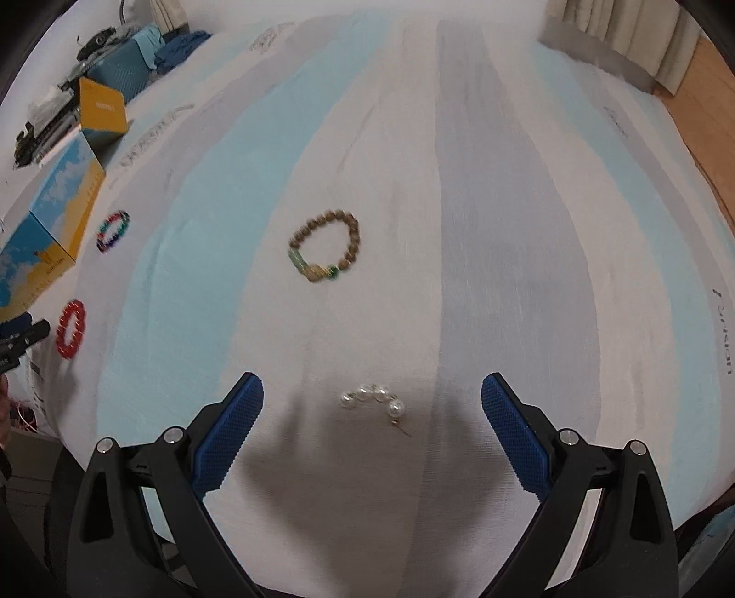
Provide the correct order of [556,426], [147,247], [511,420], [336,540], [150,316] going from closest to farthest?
1. [511,420]
2. [336,540]
3. [556,426]
4. [150,316]
5. [147,247]

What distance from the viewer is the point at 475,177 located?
0.262m

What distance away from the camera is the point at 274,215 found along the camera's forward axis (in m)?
0.236

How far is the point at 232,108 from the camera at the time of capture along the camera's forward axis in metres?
0.359

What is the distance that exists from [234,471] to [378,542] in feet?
0.358

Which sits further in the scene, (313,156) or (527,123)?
(527,123)

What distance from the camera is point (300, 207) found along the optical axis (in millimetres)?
240

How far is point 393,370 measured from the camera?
183mm

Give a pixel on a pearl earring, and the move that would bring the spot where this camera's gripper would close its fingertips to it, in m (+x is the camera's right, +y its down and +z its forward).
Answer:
[374, 400], offset (-0.001, 0.029, 0.046)

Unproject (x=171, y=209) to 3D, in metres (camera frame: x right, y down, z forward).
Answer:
(-0.230, -0.102, 0.247)

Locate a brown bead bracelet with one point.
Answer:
(328, 250)

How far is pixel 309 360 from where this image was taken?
185 millimetres

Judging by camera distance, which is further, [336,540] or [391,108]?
[391,108]

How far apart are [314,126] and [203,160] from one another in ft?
0.501

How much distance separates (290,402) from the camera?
0.174 meters

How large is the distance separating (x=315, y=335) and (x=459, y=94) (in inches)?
17.67

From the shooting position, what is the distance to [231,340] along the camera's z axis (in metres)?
0.190

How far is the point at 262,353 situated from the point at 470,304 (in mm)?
155

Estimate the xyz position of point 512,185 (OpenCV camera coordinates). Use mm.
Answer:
(148, -122, 260)
